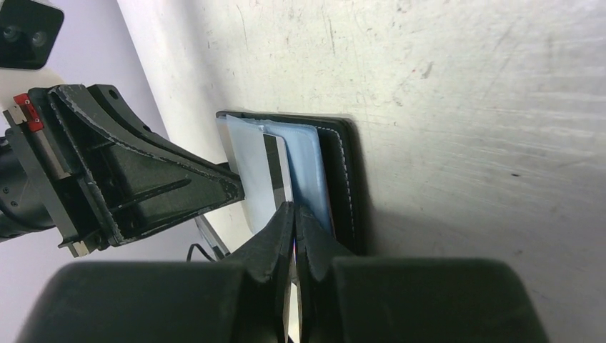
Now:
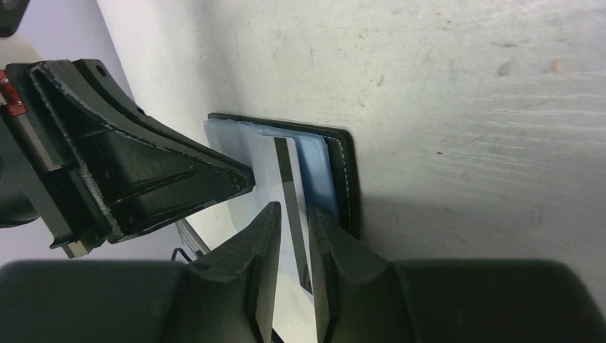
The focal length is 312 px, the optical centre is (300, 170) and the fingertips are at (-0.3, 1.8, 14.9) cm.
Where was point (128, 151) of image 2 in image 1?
[130, 162]
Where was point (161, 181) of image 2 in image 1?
[158, 189]
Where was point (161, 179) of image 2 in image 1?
[159, 187]
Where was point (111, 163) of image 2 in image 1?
[115, 172]
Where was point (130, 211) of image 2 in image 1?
[130, 216]
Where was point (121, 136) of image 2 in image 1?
[122, 148]
